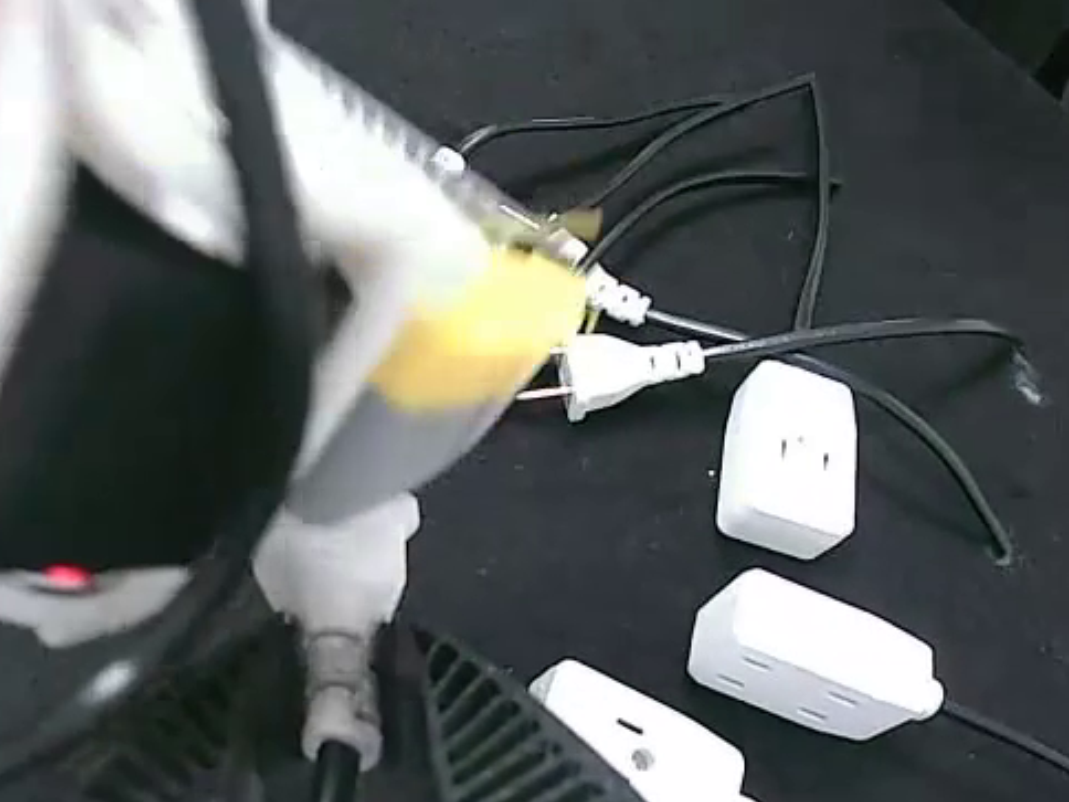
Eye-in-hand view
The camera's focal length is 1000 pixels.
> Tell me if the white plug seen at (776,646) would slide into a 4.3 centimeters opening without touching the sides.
Yes.
